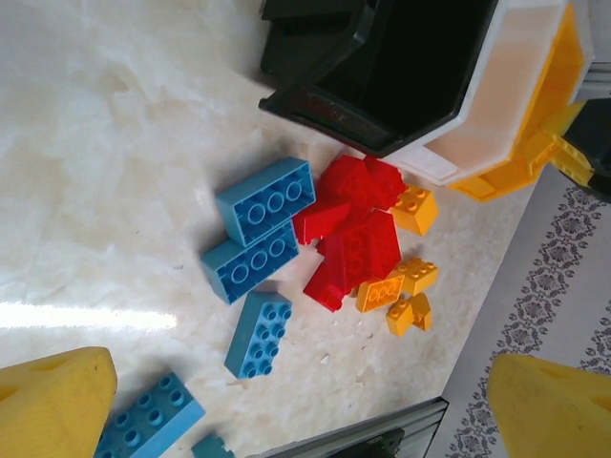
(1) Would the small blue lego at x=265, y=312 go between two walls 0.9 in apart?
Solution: No.
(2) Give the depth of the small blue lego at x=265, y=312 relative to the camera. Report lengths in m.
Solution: 0.273 m.
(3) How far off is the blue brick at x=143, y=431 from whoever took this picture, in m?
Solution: 0.227 m.
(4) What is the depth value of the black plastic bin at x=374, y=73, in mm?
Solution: 287 mm.
